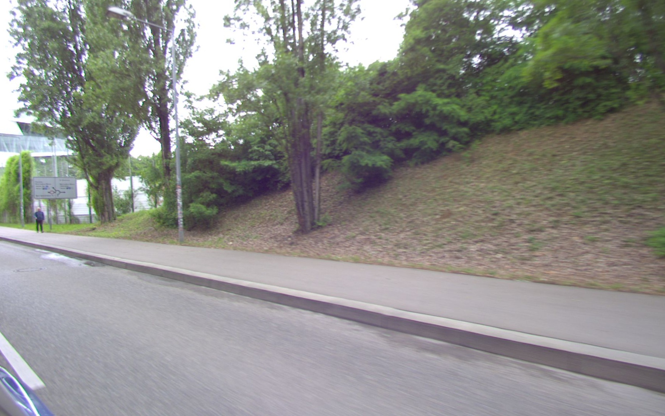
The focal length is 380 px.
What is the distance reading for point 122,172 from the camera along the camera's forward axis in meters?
28.0

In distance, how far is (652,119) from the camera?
10.8 meters

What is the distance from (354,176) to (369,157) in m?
1.42

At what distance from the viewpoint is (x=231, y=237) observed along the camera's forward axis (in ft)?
51.4

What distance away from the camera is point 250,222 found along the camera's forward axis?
1668cm

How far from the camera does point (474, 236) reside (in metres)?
9.60

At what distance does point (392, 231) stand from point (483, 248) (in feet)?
9.98

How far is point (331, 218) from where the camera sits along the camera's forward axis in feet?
43.7

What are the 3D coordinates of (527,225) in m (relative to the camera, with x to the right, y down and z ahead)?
(4.70, 0.42, 9.27)

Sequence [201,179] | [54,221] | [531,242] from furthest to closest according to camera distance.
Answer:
[54,221] → [201,179] → [531,242]

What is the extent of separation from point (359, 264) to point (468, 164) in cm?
632

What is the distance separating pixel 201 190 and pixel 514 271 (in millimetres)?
17621

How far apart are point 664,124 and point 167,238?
732 inches

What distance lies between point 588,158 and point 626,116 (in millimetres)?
2269

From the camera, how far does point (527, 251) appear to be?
833cm

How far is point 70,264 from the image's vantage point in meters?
11.8

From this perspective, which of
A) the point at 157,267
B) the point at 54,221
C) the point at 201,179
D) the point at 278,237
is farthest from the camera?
the point at 54,221

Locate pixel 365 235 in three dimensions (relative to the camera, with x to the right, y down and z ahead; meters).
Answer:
(1.03, 0.81, 11.78)

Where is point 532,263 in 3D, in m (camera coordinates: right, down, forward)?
(4.10, 1.10, 7.87)

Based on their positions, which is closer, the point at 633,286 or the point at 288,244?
the point at 633,286

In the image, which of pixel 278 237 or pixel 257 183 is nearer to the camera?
pixel 278 237

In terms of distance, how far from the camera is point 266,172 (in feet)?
60.0

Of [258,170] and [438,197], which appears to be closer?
[438,197]
